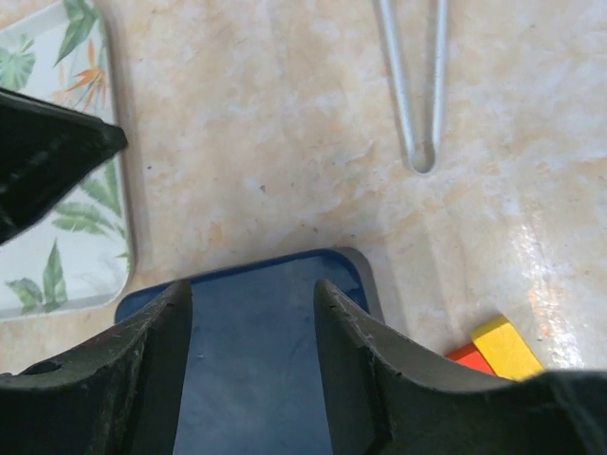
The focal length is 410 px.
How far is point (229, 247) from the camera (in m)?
0.35
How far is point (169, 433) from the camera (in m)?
0.11
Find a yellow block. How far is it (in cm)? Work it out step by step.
Location: (496, 338)
Opposite edges: (489, 364), (522, 340)
Size in pixels = √((522 - 489)² + (364 - 340)²) = 41 px
Actual size ≈ 2.4 cm
Distance = focal length × actual size / size in pixels = 410 × 2.4 / 41 = 24.0 cm
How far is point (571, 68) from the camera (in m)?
0.26
